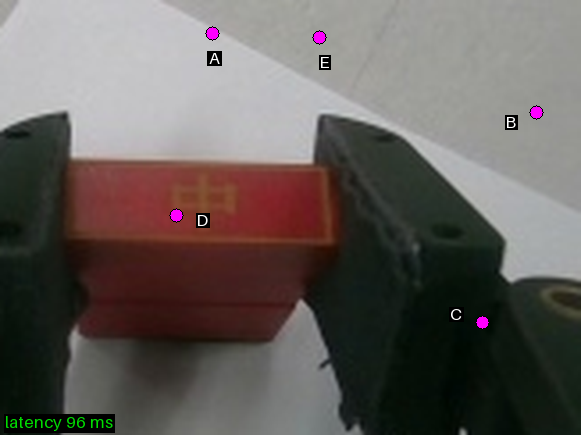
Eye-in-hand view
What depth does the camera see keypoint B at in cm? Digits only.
15.8
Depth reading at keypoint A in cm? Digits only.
15.1
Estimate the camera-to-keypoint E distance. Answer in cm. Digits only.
15.6
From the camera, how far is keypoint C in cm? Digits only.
8.6
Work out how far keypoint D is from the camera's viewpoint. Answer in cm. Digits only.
9.0
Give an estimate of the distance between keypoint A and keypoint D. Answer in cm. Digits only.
7.0
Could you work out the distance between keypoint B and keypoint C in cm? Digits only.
8.2
